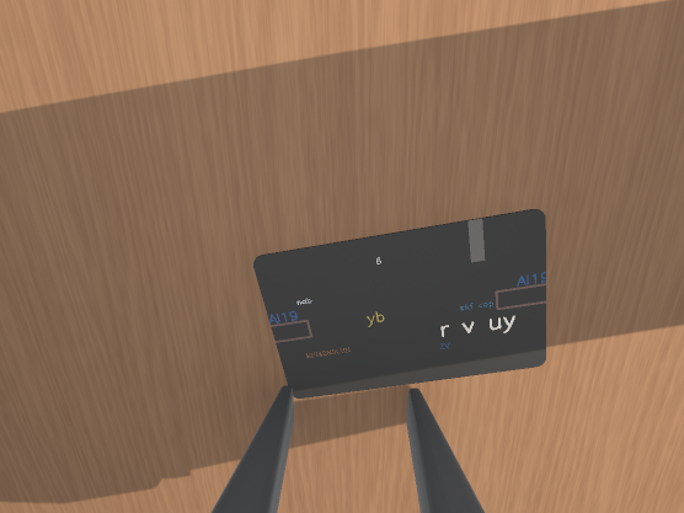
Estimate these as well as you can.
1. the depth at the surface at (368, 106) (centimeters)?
~10.9cm
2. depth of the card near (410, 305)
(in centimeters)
~12.8cm
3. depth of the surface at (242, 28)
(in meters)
~0.103m
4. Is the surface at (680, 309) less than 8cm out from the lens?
No
